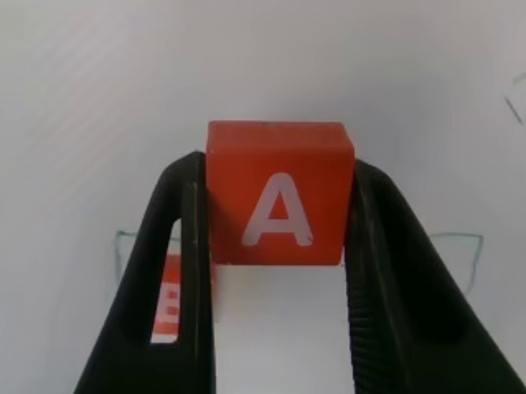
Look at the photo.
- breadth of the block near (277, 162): 1.1 in
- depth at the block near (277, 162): 4.2 in
